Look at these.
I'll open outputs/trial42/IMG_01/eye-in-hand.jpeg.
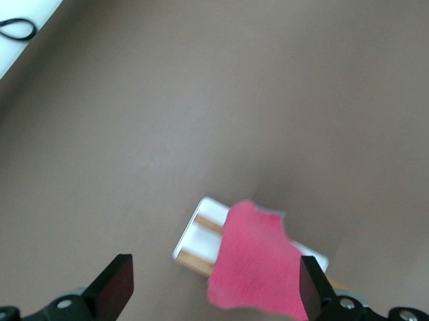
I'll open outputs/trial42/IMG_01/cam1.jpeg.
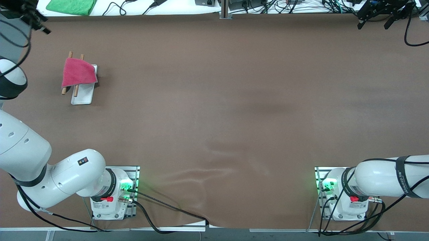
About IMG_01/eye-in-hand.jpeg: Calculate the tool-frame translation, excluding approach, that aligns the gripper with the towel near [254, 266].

right: 31 millimeters and down: 82 millimeters

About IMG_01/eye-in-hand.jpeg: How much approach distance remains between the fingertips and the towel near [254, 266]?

approximately 155 millimeters

